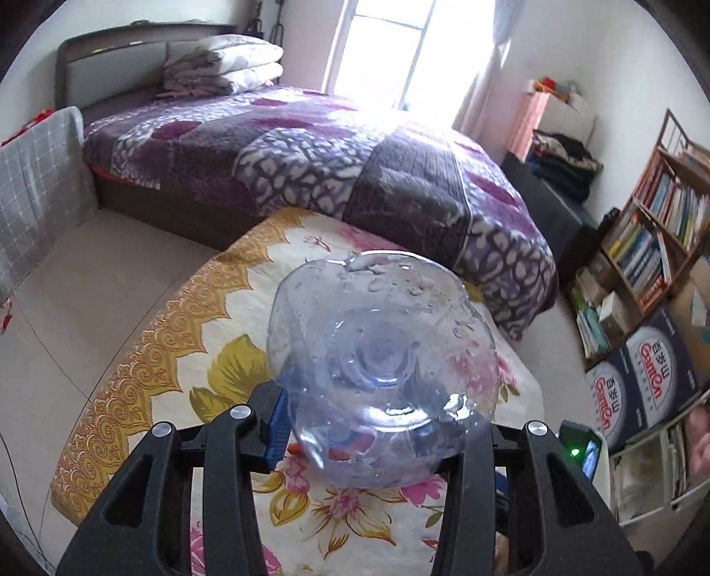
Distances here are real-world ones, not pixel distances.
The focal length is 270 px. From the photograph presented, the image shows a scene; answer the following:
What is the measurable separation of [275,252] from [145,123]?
0.843 meters

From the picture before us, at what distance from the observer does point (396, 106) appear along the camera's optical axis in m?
2.071

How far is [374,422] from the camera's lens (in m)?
0.074

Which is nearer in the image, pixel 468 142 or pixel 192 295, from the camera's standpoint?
pixel 192 295

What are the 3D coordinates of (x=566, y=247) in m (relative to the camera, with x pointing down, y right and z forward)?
(-0.218, 1.043, 0.993)

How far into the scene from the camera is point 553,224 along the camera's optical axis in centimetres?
113.7

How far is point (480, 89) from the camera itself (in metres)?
1.597

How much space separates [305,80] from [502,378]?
275.7 cm

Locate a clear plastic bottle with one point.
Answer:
[381,350]

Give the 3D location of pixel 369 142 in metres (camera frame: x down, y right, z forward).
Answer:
(-0.428, 0.058, 0.693)

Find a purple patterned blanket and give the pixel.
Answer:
[355, 168]

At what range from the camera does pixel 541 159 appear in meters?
1.304

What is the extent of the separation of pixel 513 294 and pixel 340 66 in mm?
2521

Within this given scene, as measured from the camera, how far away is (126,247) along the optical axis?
0.708 metres

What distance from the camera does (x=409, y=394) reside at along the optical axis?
0.077m

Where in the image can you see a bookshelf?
[657, 230]

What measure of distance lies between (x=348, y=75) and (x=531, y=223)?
7.589ft

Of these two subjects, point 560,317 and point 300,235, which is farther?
point 560,317

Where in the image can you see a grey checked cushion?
[35,186]

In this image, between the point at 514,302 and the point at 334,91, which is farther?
the point at 334,91

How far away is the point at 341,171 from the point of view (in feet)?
1.804
